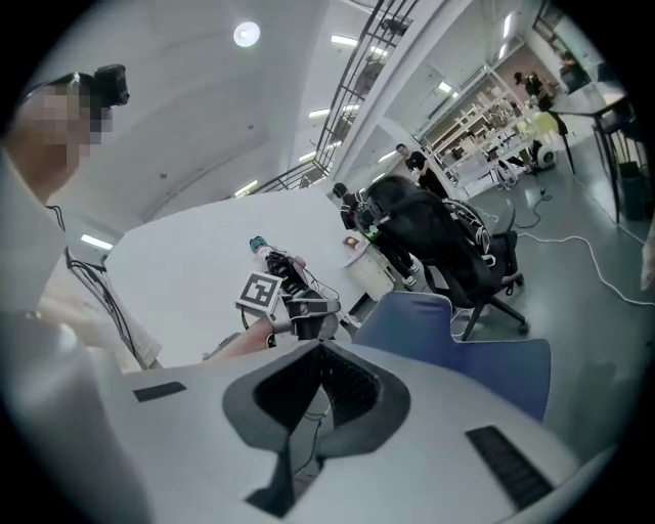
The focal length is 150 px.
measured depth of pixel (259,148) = 4.4 metres
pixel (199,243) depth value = 1.7 metres
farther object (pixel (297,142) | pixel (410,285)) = Pixel (297,142)
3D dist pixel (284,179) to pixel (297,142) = 1.8 metres
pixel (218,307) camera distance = 1.5 metres
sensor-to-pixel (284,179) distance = 4.1 metres
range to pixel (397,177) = 0.5 metres
